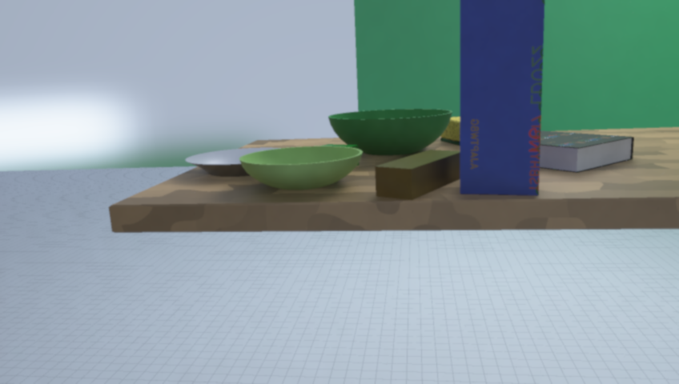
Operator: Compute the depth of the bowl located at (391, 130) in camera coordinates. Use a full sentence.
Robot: In this image, the depth of the bowl located at (391, 130) is roughly 757 millimetres.
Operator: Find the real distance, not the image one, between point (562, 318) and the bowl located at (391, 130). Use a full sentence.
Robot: The 3D distance between point (562, 318) and the bowl located at (391, 130) comes to 1379 millimetres.
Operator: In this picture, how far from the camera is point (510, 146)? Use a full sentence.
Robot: The estimated depth of point (510, 146) from the camera is 518 millimetres.
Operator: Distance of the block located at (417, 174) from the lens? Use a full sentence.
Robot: From the lens, the block located at (417, 174) is about 532 millimetres away.
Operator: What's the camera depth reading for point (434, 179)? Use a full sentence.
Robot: Along the camera's viewing axis, point (434, 179) is 563 millimetres out.
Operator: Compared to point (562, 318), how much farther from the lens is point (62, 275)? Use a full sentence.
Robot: Behind point (562, 318), at a greater camera distance, sits point (62, 275), by 651 millimetres.
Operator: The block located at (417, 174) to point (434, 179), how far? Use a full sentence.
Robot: The real-world distance between the block located at (417, 174) and point (434, 179) is approximately 38 millimetres.
